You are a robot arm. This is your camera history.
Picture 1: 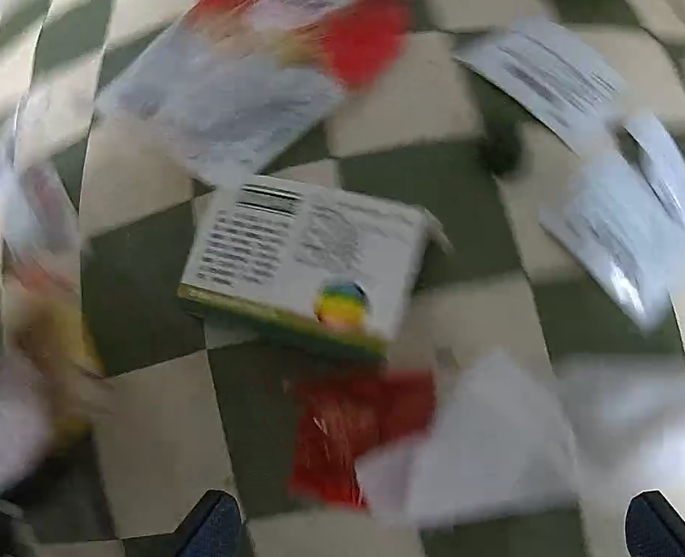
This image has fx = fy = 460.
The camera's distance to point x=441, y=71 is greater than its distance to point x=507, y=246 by 0.04 m.
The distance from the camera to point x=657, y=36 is 0.26 m.
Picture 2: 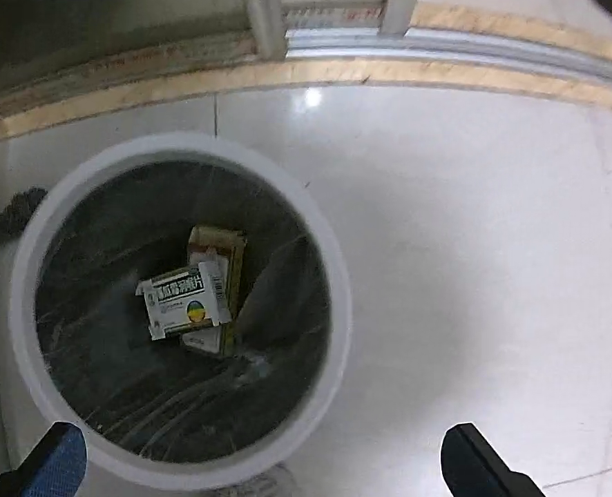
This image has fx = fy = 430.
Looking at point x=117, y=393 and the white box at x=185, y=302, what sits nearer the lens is point x=117, y=393.
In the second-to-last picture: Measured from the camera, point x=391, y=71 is 0.26 m away.
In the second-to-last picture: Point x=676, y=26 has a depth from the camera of 0.27 m.
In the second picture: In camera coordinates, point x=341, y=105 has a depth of 0.56 m.
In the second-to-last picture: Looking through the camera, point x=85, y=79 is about 0.29 m away.
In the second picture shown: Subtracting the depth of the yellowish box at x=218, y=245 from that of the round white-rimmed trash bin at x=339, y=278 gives -0.16 m.
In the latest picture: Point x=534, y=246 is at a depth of 0.54 m.
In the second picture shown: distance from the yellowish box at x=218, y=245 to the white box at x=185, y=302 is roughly 0.07 m
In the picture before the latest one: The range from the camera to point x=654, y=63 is 0.25 m.
